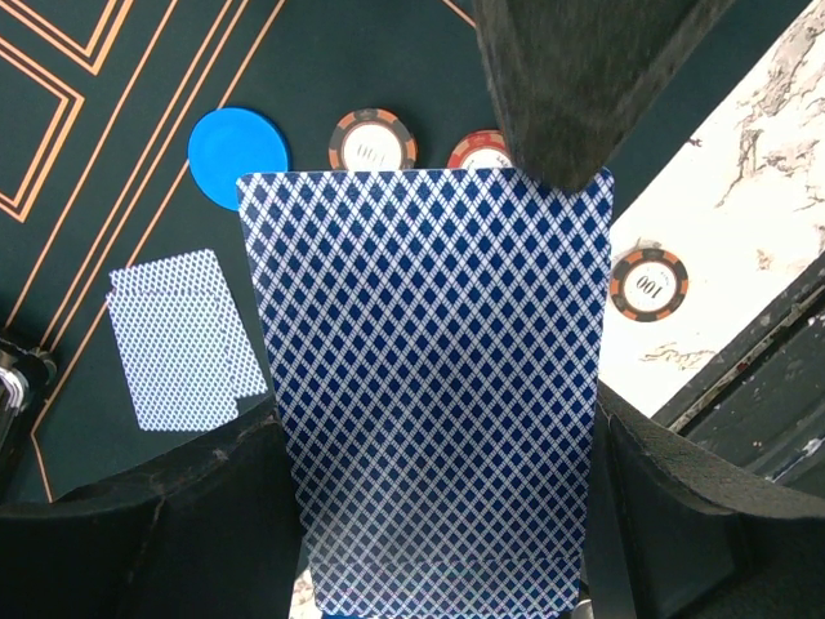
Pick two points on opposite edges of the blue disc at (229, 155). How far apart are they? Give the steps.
Actual size ≈ 4.9 cm
Opposite edges: (196, 182), (271, 123)
Size in the image = √((271 − 196)² + (182 − 123)²) = 95 px
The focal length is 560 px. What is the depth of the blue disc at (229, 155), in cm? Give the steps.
Distance = focal length × actual size ÷ size in the image = 560 × 4.9 ÷ 95 = 28.9 cm
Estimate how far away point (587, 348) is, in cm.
10.6
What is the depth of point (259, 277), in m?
0.101
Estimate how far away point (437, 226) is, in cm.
9.7
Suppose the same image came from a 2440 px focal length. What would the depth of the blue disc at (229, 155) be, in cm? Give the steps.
Distance = focal length × actual size ÷ size in the image = 2440 × 4.9 ÷ 95 = 125.9 cm
